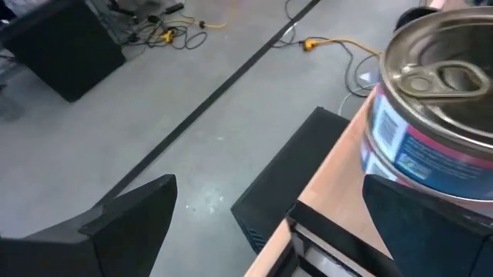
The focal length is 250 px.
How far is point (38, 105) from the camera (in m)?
2.08
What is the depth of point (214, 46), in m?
2.05
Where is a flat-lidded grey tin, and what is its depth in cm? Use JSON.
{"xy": [432, 122], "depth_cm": 9.5}
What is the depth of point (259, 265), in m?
0.28
